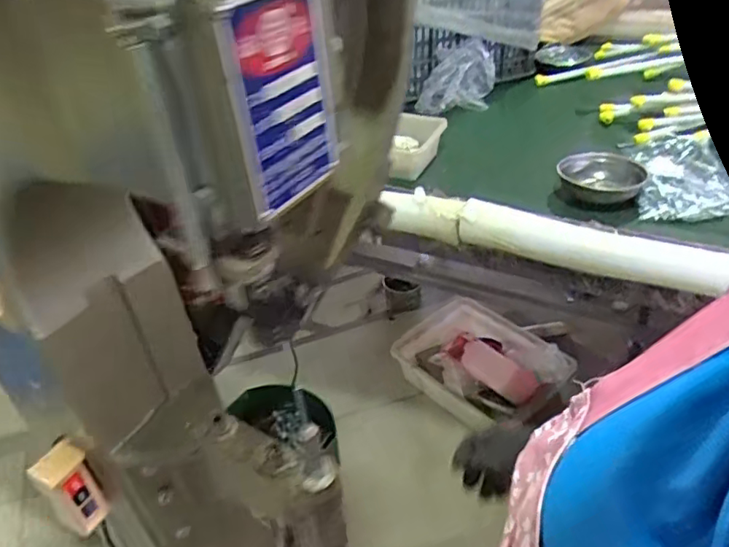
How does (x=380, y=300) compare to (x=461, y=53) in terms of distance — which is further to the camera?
(x=380, y=300)

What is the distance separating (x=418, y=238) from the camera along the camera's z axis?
109.5 centimetres

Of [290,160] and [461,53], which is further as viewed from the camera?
[461,53]

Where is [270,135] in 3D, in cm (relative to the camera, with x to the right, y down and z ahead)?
(-5.0, -7.3, 30.7)

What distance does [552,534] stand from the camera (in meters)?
0.261

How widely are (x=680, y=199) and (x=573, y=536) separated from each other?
919mm

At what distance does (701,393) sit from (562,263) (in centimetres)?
75.8

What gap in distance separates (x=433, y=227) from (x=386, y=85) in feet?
2.076

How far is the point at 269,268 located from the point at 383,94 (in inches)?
8.08

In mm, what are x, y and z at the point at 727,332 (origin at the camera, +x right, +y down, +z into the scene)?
(159, 26, 253)

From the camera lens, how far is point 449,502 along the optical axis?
155.6 cm

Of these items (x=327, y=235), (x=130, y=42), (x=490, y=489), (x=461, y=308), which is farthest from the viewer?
(x=461, y=308)

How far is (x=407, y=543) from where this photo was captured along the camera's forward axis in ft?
4.892

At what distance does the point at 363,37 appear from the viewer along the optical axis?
406mm

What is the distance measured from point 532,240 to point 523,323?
3.912ft

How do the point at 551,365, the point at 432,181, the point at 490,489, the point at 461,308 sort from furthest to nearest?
the point at 461,308
the point at 551,365
the point at 432,181
the point at 490,489

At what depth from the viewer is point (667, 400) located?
0.844 feet

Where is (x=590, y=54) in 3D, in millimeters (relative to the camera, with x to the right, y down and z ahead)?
(655, -635, 1680)

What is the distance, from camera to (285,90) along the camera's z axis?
1.002 feet

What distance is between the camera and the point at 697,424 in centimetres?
23.7

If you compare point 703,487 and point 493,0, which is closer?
point 703,487

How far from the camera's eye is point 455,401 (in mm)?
1781

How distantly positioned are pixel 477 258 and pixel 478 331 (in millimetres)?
1126
